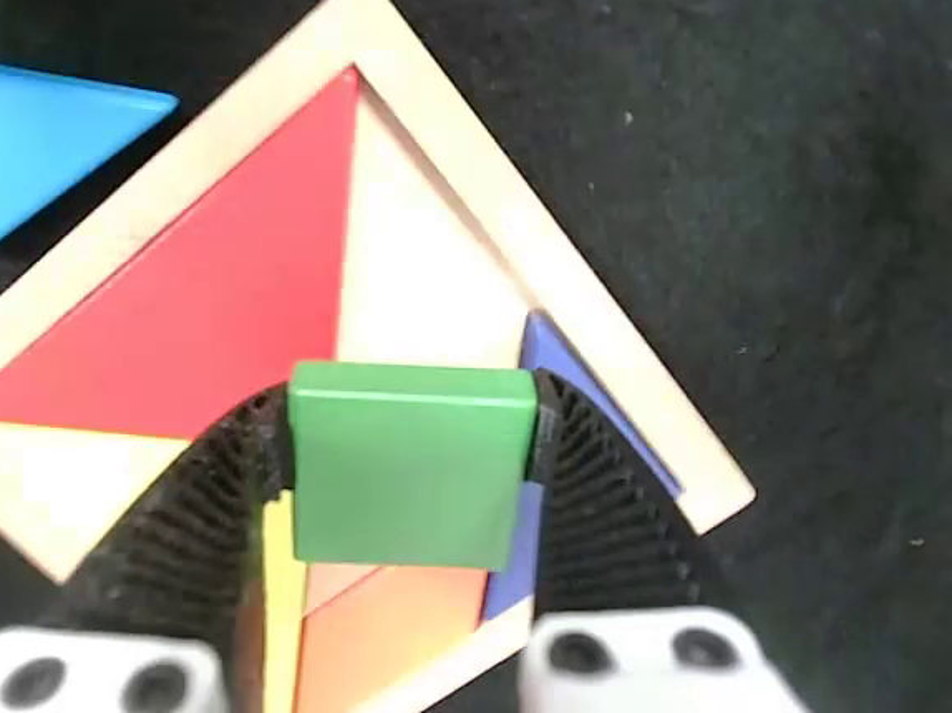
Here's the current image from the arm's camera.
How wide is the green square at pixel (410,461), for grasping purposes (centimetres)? The physical width of the green square at pixel (410,461) comes out to 3.8 cm.
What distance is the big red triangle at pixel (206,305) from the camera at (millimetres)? The distance from the camera to the big red triangle at pixel (206,305) is 137 mm.
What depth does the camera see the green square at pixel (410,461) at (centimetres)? The green square at pixel (410,461) appears at a camera distance of 12.3 cm.
